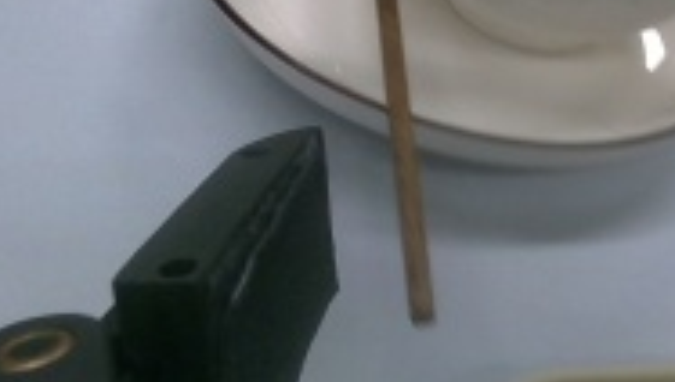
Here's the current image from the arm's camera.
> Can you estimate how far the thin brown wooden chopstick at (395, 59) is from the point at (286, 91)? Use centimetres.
5.1 cm
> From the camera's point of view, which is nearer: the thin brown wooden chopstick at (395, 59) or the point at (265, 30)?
the thin brown wooden chopstick at (395, 59)
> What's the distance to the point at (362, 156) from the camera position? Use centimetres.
21.7 cm
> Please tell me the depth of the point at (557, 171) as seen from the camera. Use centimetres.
21.9 cm
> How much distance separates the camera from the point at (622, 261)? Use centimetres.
20.0 cm
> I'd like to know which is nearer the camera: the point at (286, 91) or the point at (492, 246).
the point at (492, 246)
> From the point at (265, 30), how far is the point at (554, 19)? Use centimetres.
8.3 cm
